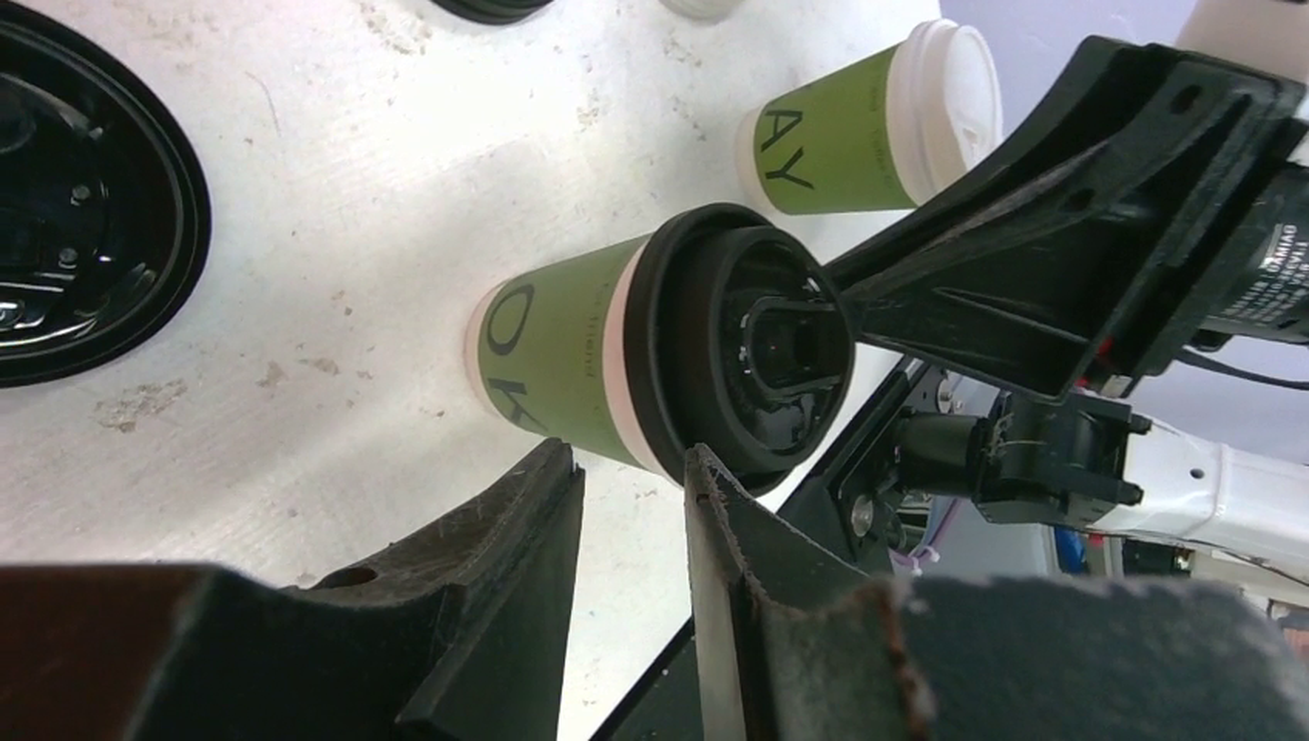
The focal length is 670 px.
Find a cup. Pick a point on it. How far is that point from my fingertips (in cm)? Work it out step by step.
Where the fingertips would meet: pixel (627, 454), depth ≈ 14.9 cm
Cup: pixel (661, 346), depth ≈ 17.9 cm
Ahead = object depth - fingertip depth = 17.9 - 14.9 = 3.0 cm
Right of the fingertips ≈ 0.8 cm
Down from the fingertips ≈ -2.5 cm
Total distance = √(ahead² + right² + down²) = √(3.0² + 0.8² + (-2.5)²) = 4.0 cm
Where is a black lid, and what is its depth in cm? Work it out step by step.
Position in the image: (102, 184)
Edge pixels: (104, 53), (104, 360)
Size in pixels = 360 - 53 = 307 px
Actual size ≈ 7.7 cm
Depth = focal length · actual size / size in pixels = 670 · 7.7 / 307 = 16.8 cm
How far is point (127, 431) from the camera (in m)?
0.187
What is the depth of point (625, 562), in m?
0.326
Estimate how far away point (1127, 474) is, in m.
0.395
